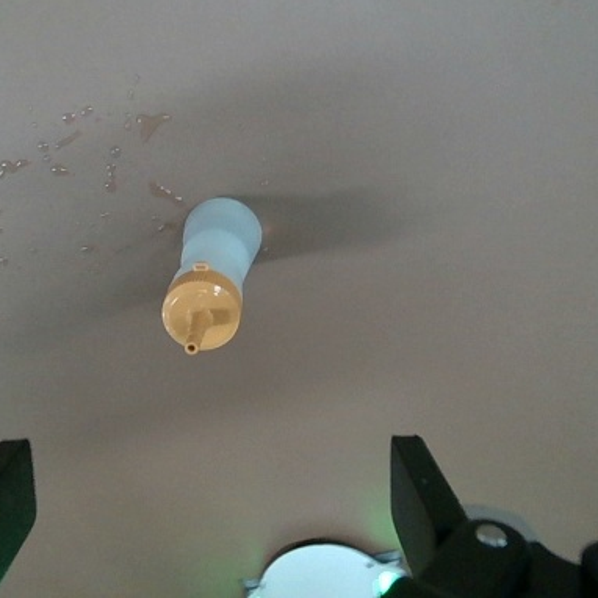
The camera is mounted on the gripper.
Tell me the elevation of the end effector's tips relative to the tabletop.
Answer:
~38.5 cm
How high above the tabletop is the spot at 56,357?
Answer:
~0.0 cm
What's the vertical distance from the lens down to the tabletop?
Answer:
~51.8 cm
